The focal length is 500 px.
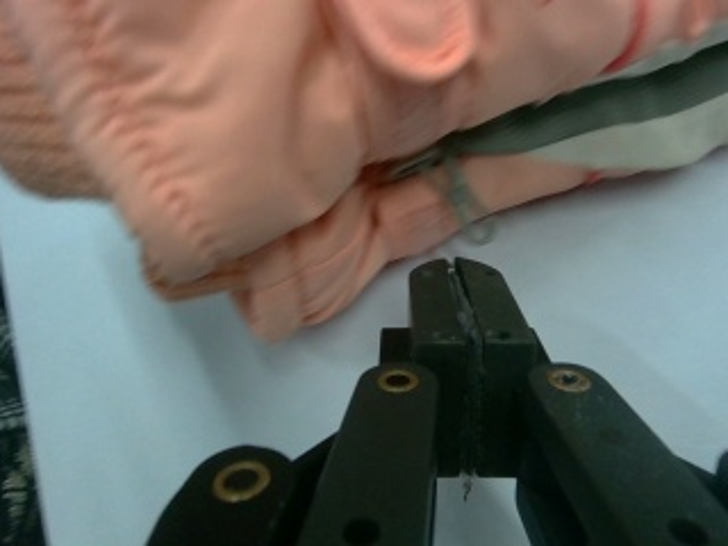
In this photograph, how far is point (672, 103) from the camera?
0.407 ft

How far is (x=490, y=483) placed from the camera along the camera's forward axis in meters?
0.098

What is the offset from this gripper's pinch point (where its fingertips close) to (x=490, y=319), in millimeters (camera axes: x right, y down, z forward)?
(1, 1, -33)

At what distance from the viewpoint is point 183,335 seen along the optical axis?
0.522ft

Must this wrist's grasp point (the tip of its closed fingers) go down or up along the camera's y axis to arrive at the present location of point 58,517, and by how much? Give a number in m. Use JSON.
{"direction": "down", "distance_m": 0.060}

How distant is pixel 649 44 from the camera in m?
0.106

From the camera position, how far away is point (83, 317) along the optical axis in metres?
0.173

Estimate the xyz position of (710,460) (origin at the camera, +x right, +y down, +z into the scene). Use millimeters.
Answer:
(78, 42, 104)

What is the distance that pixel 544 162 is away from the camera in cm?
13.1

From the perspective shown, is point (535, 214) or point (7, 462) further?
point (7, 462)

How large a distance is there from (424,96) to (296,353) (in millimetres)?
81

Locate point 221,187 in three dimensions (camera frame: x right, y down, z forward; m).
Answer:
(-0.025, -0.015, 0.092)

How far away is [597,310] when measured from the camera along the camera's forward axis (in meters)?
0.126

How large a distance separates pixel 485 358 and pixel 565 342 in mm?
62

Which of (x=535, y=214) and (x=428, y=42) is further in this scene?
(x=535, y=214)

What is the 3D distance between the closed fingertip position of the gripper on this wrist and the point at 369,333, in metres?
0.038

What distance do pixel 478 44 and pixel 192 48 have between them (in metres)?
0.054

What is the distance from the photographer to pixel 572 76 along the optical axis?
0.109m

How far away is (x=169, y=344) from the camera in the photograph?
15.9 cm

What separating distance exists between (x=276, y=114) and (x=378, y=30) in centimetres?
2.4

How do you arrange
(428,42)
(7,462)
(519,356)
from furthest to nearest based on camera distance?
(7,462), (428,42), (519,356)

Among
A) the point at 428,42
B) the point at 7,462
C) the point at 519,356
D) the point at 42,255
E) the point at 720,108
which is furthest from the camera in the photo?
the point at 7,462

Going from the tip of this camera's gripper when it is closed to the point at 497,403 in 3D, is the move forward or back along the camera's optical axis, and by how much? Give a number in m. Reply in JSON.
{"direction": "back", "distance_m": 0.037}

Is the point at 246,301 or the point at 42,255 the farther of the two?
the point at 42,255

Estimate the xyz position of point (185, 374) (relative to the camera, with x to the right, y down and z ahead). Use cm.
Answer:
(-5.3, 3.0, 15.2)

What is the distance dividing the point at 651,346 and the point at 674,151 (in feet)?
0.176

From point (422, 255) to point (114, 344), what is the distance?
102 mm
